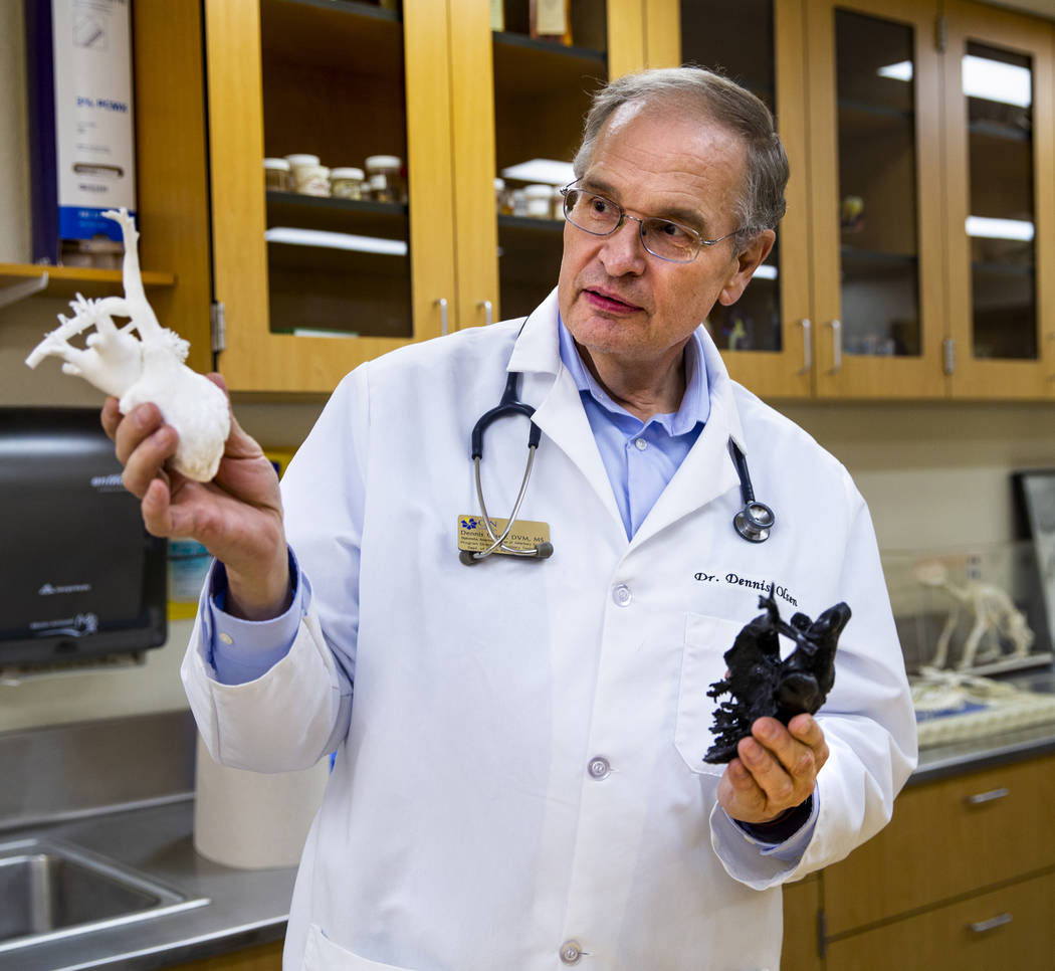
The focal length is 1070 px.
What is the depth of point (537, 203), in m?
1.969
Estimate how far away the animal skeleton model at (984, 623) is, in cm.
275.6
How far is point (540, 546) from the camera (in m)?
1.173
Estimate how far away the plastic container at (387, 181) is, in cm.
180.5
